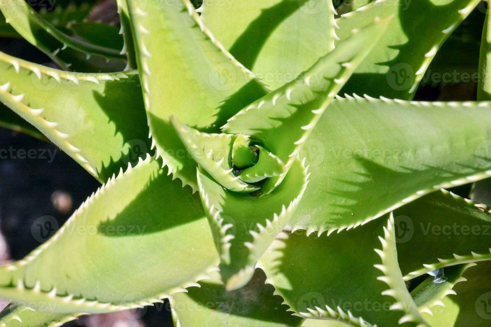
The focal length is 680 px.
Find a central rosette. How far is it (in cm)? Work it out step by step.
Position in the image: (231, 158)
Edges: (170, 120), (279, 177)
Span in pixels = √((279 - 170)² + (177 - 120)²) = 123 px
Actual span ≈ 10.3 cm
Distance from the camera = focal length × actual span / span in pixels = 680 × 10.3 / 123 = 56.9 cm
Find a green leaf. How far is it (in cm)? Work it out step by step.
Position in the image: (303, 99)
Edges: (259, 142), (388, 20)
Span in pixels = √((388 - 259)² + (142 - 20)²) = 178 px
Actual span ≈ 13.6 cm
Distance from the camera = focal length × actual span / span in pixels = 680 × 13.6 / 178 = 52.0 cm
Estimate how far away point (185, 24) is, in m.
0.532
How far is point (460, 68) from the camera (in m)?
0.741
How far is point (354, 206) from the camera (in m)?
0.577
